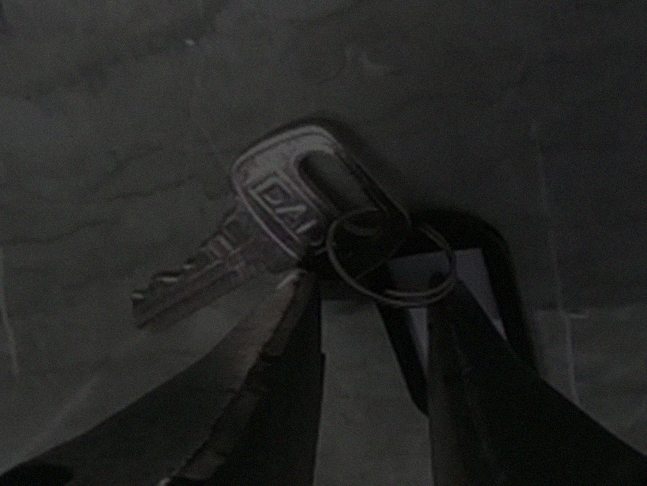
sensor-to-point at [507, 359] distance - 107 mm.
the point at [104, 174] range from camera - 146 mm.
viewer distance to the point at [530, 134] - 130 mm.
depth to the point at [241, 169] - 141 mm.
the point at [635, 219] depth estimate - 137 mm.
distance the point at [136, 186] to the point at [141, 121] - 12 mm.
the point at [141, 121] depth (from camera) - 139 mm.
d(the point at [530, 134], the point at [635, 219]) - 21 mm.
